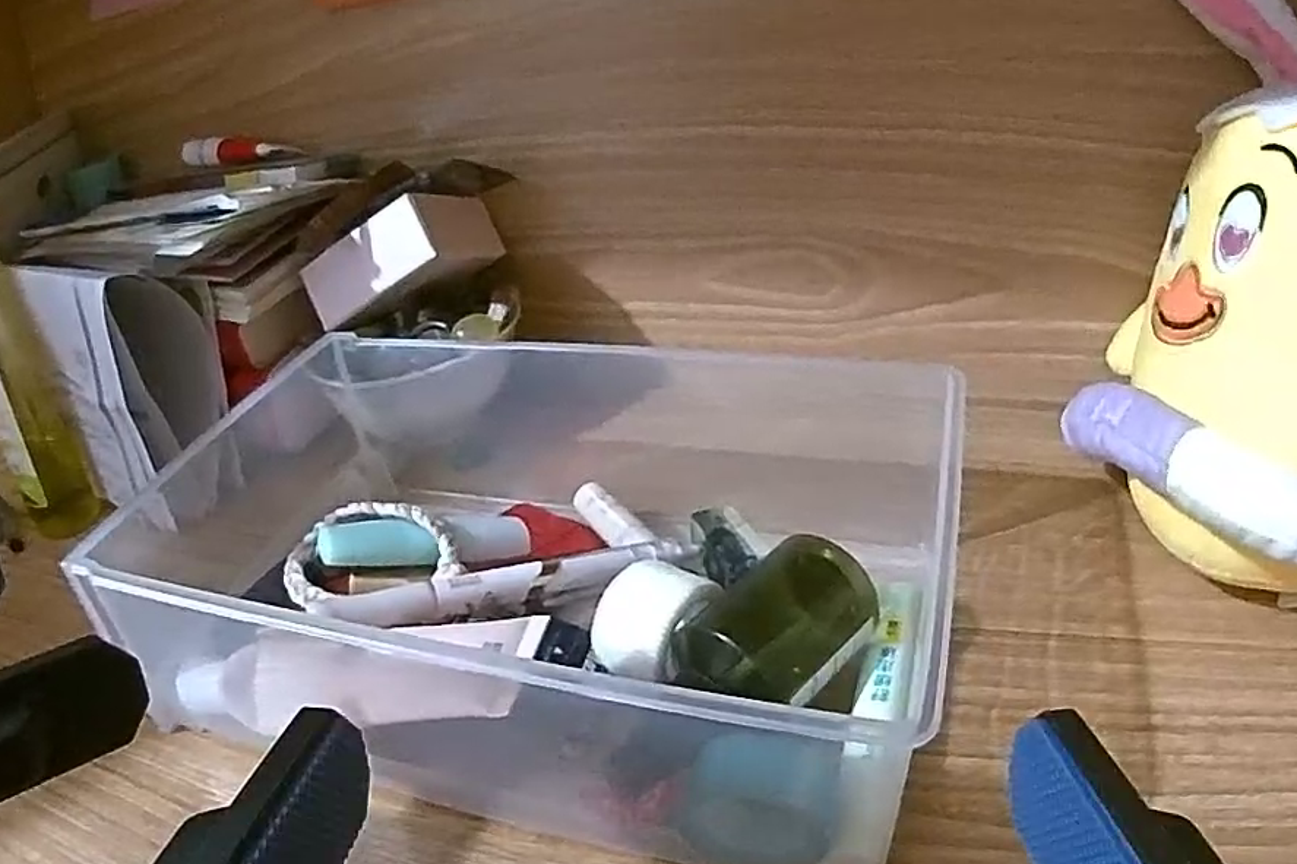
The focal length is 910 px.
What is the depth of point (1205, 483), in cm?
22.9
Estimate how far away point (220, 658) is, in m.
0.240
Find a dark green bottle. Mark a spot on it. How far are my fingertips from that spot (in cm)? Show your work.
Where the fingertips would meet: pixel (689, 737), depth ≈ 12.9 cm
Dark green bottle: pixel (791, 633), depth ≈ 25.1 cm
Forward = object depth − fingertip depth = 25.1 − 12.9 = 12.2 cm
Right of the fingertips ≈ 3.0 cm
Down from the fingertips ≈ 0.4 cm
Total distance = √(forward² + right² + down²) = √(12.2² + 3.0² + 0.4²) = 12.6 cm
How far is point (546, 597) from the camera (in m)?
0.276
